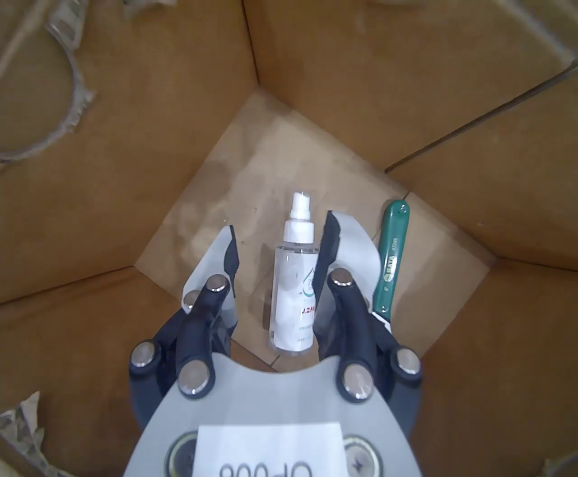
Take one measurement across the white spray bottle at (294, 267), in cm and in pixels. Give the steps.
Actual size ≈ 13.4 cm
Opposite edges: (290, 353), (299, 192)
Size in pixels = √((299 − 290)² + (353 − 192)²) = 161 px
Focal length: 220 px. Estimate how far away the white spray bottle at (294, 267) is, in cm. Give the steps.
Distance = focal length × actual size ÷ size in pixels = 220 × 13.4 ÷ 161 = 18.3 cm
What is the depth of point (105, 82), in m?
0.088
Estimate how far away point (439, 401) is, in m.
0.156
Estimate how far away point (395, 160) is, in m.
0.174
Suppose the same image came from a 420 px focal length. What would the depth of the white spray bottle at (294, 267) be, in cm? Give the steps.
Distance = focal length × actual size ÷ size in pixels = 420 × 13.4 ÷ 161 = 35.0 cm
